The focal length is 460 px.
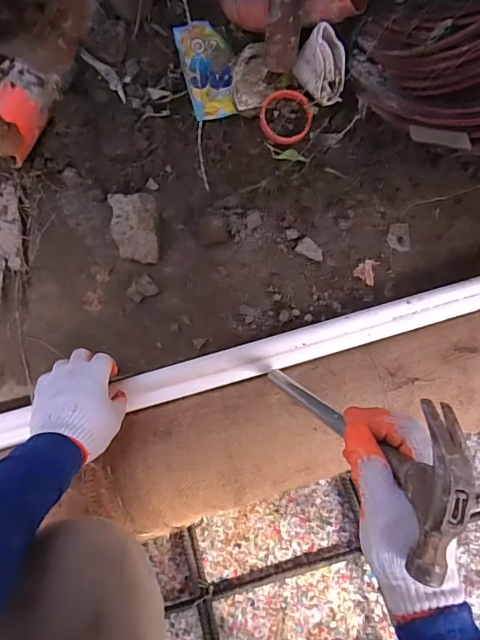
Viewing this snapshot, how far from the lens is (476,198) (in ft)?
2.251

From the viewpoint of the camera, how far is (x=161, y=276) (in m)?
0.678

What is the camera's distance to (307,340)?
645mm

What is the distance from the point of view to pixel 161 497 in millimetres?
604

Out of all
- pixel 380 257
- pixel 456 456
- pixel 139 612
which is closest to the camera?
pixel 456 456

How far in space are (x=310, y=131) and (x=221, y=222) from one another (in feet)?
0.628

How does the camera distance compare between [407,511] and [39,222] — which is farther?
[39,222]

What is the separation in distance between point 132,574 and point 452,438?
0.328 m

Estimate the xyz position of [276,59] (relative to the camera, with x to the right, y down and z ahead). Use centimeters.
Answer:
(5.2, -36.5, 64.6)

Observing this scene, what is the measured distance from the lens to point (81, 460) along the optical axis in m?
0.516

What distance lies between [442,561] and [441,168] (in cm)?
58.7

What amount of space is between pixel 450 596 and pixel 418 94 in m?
0.512

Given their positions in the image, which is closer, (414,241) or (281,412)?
(281,412)

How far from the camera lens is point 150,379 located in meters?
0.644

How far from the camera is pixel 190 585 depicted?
0.746 metres

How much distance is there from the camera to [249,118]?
2.315 feet

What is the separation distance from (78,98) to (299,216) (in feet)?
1.259

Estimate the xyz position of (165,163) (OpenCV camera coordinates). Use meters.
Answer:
(-0.116, -0.245, 0.722)

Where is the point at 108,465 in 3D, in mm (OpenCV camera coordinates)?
(-172, 191, 604)

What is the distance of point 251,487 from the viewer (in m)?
0.625

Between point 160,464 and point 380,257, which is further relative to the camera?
point 380,257

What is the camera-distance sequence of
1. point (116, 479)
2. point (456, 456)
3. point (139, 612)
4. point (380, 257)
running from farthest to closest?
1. point (380, 257)
2. point (116, 479)
3. point (139, 612)
4. point (456, 456)

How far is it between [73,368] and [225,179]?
35.6cm
